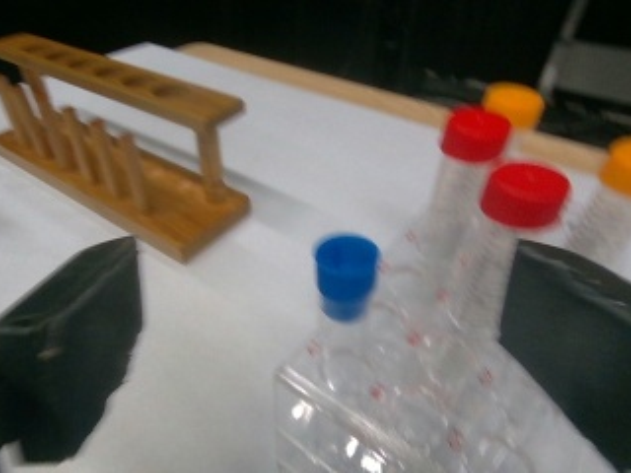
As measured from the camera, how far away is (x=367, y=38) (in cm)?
149.5

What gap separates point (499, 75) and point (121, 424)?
2.24m

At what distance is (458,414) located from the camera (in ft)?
0.42

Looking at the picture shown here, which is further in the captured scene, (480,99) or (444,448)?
(480,99)

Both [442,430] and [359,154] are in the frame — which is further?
[359,154]

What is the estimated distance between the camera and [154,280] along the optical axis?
0.829 feet

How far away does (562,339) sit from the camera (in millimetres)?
75

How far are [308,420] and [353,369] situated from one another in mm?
22

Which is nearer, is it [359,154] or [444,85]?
[359,154]

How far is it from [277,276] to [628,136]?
194.2cm

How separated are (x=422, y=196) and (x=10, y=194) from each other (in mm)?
318

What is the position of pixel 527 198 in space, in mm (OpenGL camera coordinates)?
(54, 10, -115)

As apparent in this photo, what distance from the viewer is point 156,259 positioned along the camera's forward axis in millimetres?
267

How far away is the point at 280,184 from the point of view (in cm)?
33.9

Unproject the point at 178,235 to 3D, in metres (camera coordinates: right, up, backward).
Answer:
(-0.086, 0.001, -0.263)

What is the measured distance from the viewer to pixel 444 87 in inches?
81.65

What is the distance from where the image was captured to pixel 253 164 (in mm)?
359
